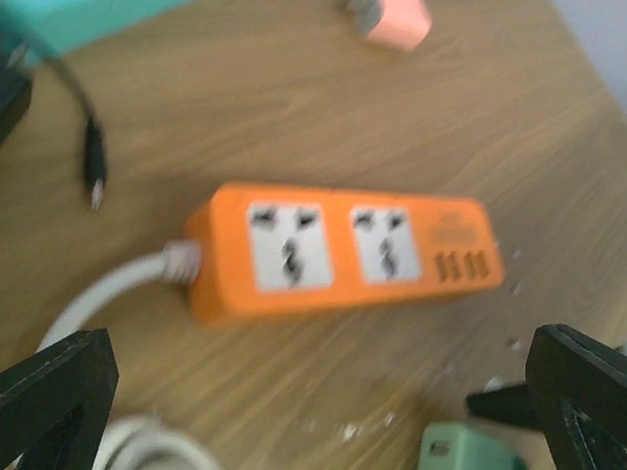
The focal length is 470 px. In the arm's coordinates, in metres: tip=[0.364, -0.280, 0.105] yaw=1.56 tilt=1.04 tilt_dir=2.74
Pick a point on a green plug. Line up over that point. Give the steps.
Green plug: pixel (452, 446)
Where the gripper would land: (177, 390)
Offset right in the image ~ 0.113 m
Offset up in the image ~ -0.021 m
Image right, in the arm's axes = (cos(yaw), sin(yaw)) = (cos(1.56), sin(1.56)) = (0.011, 1.000)
Image up, in the arm's axes = (-sin(yaw), cos(yaw)) = (-1.000, 0.011)
Move = offset right * image right + offset up * image up = 0.113 * (0.011, 1.000) + (-0.021) * (-1.000, 0.011) = (0.022, 0.113) m
New position = tip + move = (0.364, -0.280) + (0.022, 0.113) = (0.386, -0.167) m
Distance to move = sqrt(0.022**2 + 0.113**2) = 0.115 m
Lined up already (within 0.02 m)? 0.115 >= 0.02, so no
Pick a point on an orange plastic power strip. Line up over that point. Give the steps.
Orange plastic power strip: pixel (285, 248)
Where the gripper would land: (177, 390)
Offset right in the image ~ 0.025 m
Offset up in the image ~ 0.049 m
Image right, in the arm's axes = (cos(yaw), sin(yaw)) = (cos(1.56), sin(1.56)) = (0.011, 1.000)
Image up, in the arm's axes = (-sin(yaw), cos(yaw)) = (-1.000, 0.011)
Move = offset right * image right + offset up * image up = 0.025 * (0.011, 1.000) + 0.049 * (-1.000, 0.011) = (-0.049, 0.026) m
New position = tip + move = (0.364, -0.280) + (-0.049, 0.026) = (0.315, -0.254) m
Distance to move = sqrt((-0.049)**2 + 0.026**2) = 0.055 m
Lined up already (within 0.02 m)? 0.055 >= 0.02, so no
